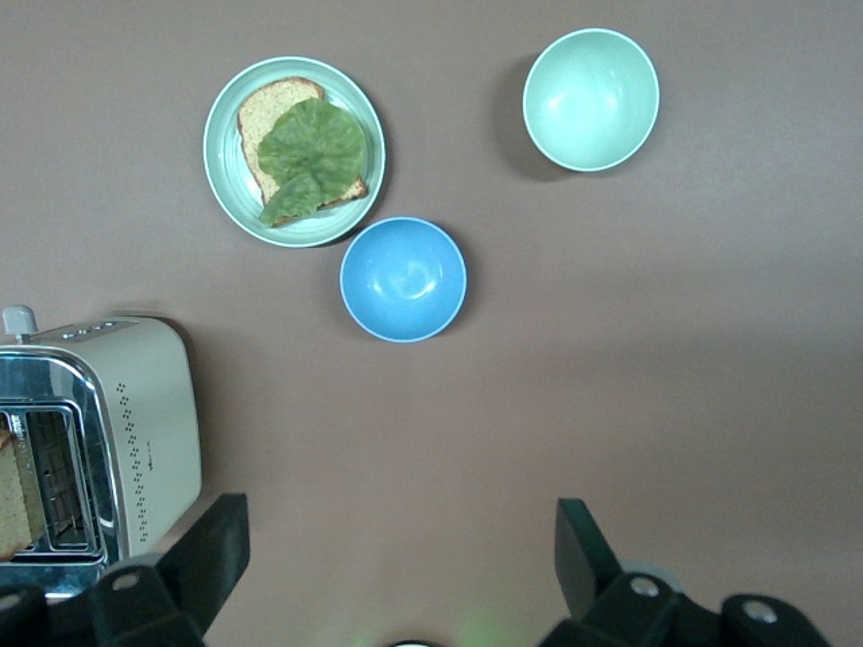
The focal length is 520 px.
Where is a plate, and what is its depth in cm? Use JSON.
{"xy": [232, 182], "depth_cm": 58.3}
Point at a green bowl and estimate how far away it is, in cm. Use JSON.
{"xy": [591, 88], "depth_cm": 55.3}
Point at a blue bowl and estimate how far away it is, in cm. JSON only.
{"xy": [402, 279], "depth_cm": 60.1}
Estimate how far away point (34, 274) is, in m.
0.62
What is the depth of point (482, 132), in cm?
57.8
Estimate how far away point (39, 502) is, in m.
0.49
